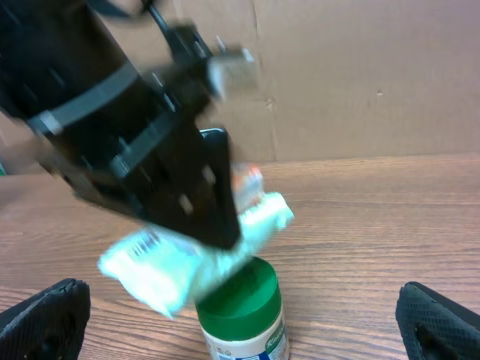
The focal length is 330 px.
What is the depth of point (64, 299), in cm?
8.3
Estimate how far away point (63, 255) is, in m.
0.48
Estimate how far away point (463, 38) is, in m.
0.47
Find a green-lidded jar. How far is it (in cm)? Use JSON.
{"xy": [241, 319], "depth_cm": 21.8}
